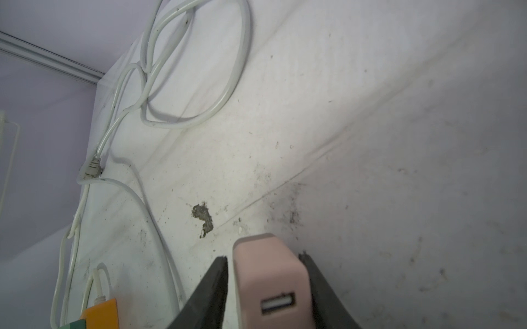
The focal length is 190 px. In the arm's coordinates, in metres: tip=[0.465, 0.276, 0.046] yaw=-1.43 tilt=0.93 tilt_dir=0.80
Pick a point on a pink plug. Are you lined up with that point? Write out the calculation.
Pink plug: pixel (265, 273)
Going straight down, the gripper lands at: (283, 254)
Error right in the image ≈ 0.020 m, after correcting for the viewing angle (in raw pixels, the point is left of the landing spot)
Error up in the image ≈ 0.005 m, after correcting for the viewing angle (in raw pixels, the point is below the landing spot)
Image right, in the arm's axes = (cos(yaw), sin(yaw)) = (cos(-1.43), sin(-1.43)) = (0.140, -0.990)
Image up, in the arm's axes = (-sin(yaw), cos(yaw)) = (0.990, 0.140)
Move = error right × image right + error up × image up = 0.020 × (0.140, -0.990) + 0.005 × (0.990, 0.140) = (0.008, -0.019) m
New position = tip + move = (0.465, 0.276) + (0.008, -0.019) = (0.473, 0.257) m
Distance to move = √(0.008² + (-0.019)²) = 0.021 m
Lined up (within 0.02 m)? 0.021 ≥ 0.02, so no
